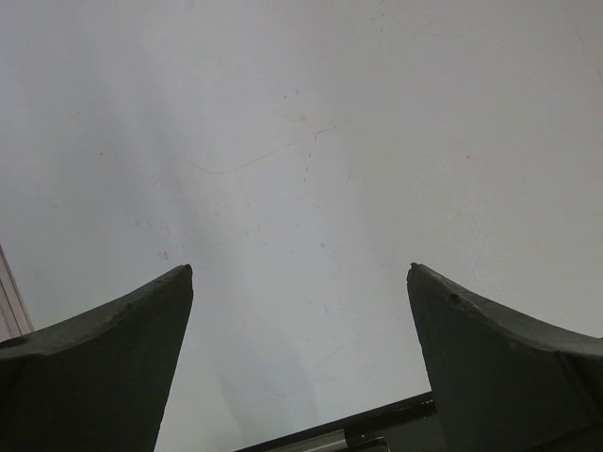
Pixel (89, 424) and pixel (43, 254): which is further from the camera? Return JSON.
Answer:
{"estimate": "pixel (43, 254)"}
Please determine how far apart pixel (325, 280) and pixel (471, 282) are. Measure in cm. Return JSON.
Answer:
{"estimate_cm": 16}
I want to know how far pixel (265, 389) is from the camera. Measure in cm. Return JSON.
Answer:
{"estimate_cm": 41}
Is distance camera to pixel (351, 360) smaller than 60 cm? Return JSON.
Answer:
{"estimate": true}
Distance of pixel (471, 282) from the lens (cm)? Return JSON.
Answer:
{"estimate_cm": 40}
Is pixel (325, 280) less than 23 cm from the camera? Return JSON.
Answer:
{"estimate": false}
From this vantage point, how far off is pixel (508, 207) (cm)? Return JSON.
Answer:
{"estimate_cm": 39}
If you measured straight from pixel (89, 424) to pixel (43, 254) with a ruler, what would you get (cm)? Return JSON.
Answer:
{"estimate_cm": 41}
